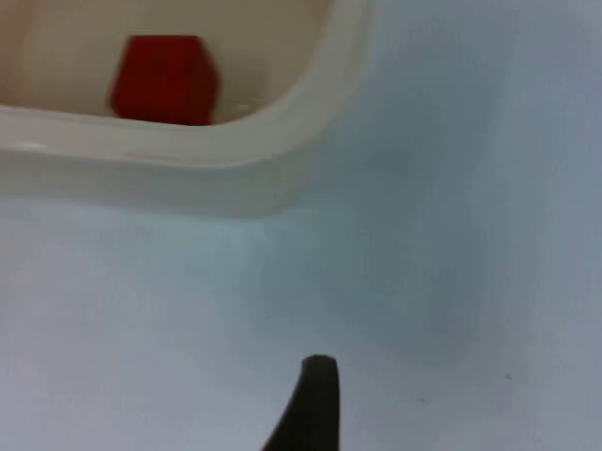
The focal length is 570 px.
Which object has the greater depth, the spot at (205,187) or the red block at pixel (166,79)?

The red block at pixel (166,79).

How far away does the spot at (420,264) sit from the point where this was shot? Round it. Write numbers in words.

Fifteen inches.

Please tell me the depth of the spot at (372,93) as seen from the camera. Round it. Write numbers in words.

Seventeen inches.

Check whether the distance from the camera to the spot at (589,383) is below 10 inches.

Nope.

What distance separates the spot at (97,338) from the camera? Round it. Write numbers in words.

Fifteen inches.

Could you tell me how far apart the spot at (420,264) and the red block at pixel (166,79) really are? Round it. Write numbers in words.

Eight inches.

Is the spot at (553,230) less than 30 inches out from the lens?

Yep.

